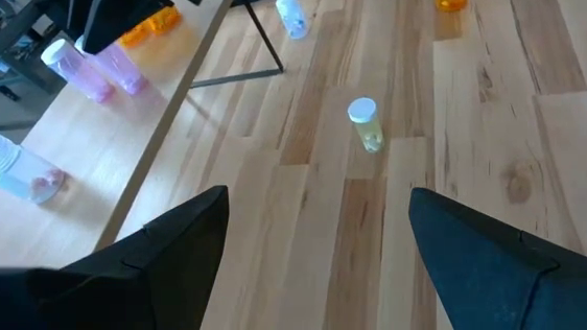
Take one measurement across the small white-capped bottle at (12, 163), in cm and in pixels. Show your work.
Physical span ~ 3.3 cm
Opposite edges: (1, 187), (20, 147)
Apparent span = sqrt((20 - 1)**2 + (187 - 147)**2) = 44 px
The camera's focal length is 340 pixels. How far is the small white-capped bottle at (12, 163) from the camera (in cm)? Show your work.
Distance from the camera = focal length * physical span / apparent span = 340 * 3.3 / 44 = 25.5 cm
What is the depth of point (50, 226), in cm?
25.5
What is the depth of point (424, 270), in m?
0.275
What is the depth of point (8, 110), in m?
3.193
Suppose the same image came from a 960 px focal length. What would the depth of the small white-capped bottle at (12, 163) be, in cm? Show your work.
Distance from the camera = focal length * physical span / apparent span = 960 * 3.3 / 44 = 72.0 cm
